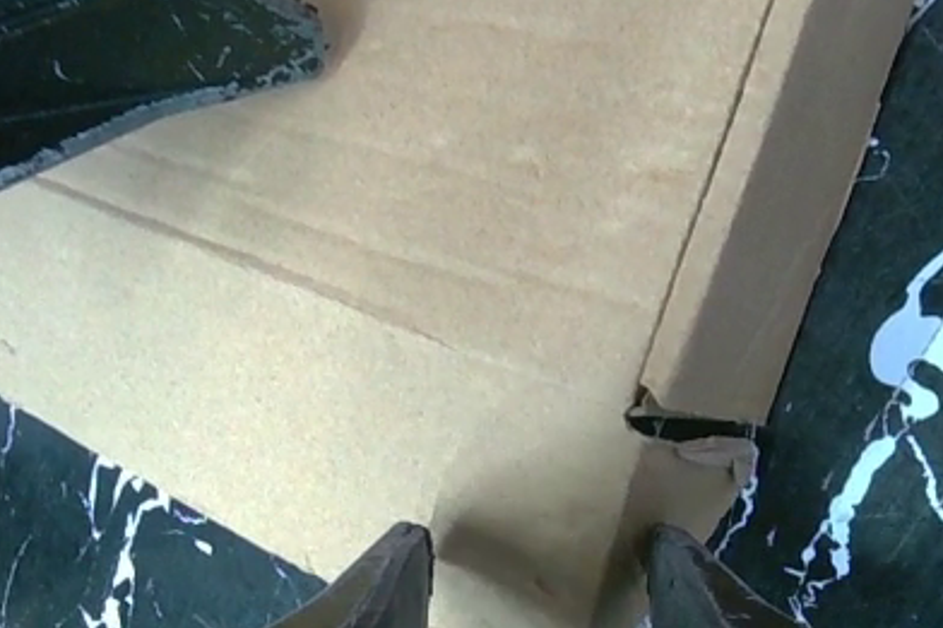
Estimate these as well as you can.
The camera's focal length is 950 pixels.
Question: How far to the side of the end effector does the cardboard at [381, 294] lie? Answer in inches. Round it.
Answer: left: 1 inch

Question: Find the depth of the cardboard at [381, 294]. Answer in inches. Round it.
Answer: about 6 inches

